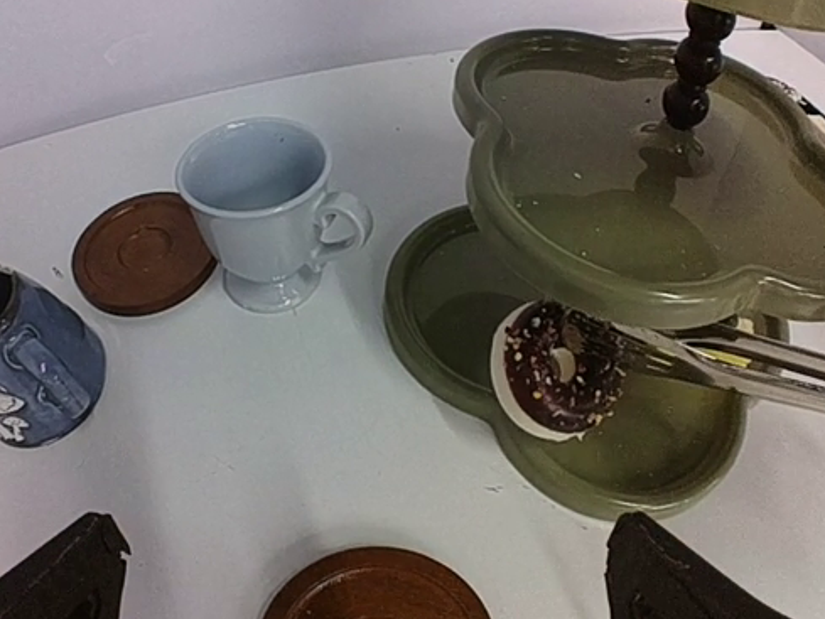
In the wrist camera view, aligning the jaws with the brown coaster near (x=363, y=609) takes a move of 0 cm to the left and 16 cm down.
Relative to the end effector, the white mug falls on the left.
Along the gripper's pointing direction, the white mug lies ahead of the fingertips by 27 cm.
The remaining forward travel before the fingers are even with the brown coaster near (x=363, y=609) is 8 cm.
